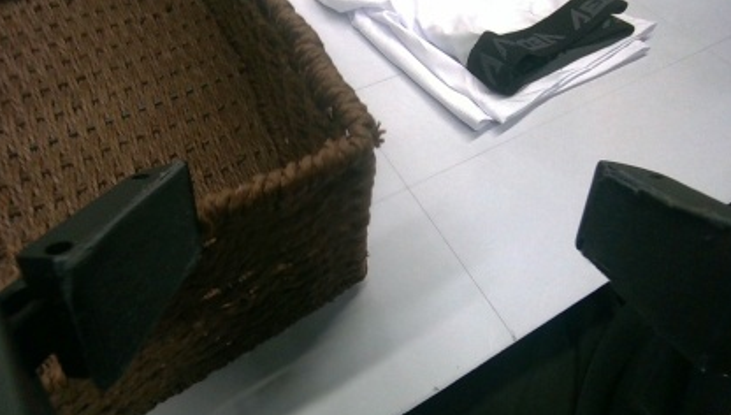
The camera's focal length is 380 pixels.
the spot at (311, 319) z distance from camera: 198 mm.
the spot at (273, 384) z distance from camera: 181 mm.
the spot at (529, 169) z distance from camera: 254 mm.
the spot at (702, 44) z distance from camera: 329 mm.
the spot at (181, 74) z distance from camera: 279 mm.
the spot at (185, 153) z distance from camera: 243 mm.
